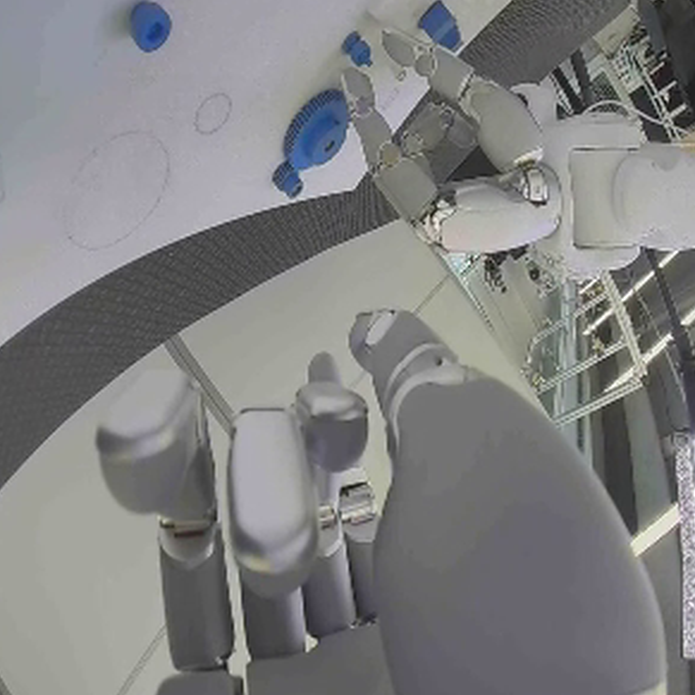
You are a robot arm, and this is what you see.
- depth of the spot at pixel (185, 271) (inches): 11.0
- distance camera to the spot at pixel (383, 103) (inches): 11.7
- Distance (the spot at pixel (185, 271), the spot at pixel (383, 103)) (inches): 8.8
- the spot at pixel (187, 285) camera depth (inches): 11.8
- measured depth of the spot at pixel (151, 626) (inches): 33.2
